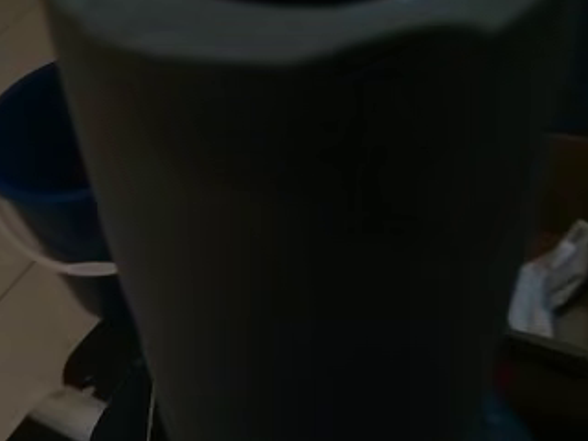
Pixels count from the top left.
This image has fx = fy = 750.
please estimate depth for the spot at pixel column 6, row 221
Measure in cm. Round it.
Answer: From where the picture was taken, the spot at pixel column 6, row 221 is about 91 cm away.
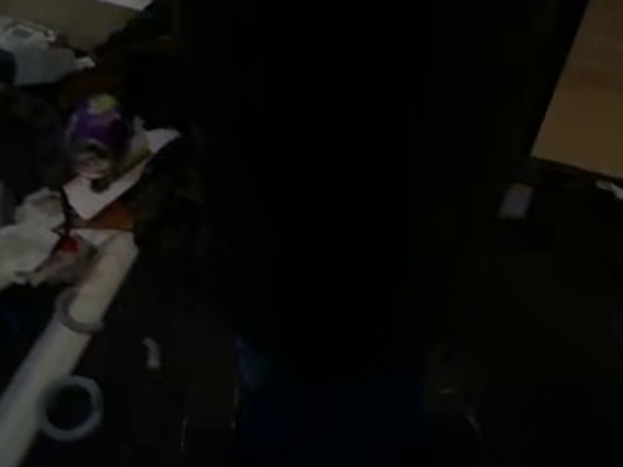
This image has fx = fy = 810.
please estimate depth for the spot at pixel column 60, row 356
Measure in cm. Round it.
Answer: From where the picture was taken, the spot at pixel column 60, row 356 is about 79 cm away.
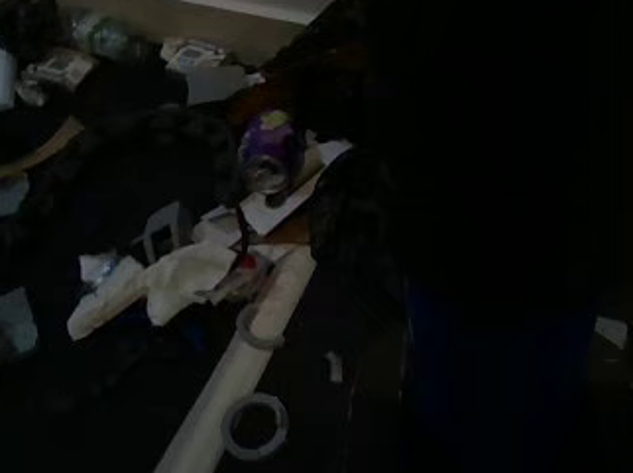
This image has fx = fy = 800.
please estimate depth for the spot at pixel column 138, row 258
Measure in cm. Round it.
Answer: From where the picture was taken, the spot at pixel column 138, row 258 is about 92 cm away.
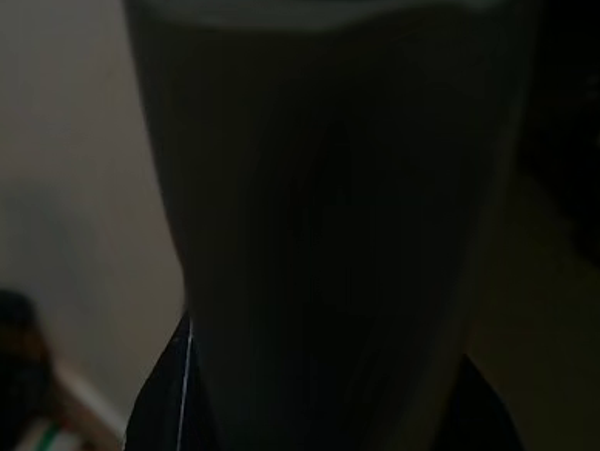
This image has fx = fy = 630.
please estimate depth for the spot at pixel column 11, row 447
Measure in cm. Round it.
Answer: From where the picture was taken, the spot at pixel column 11, row 447 is about 84 cm away.
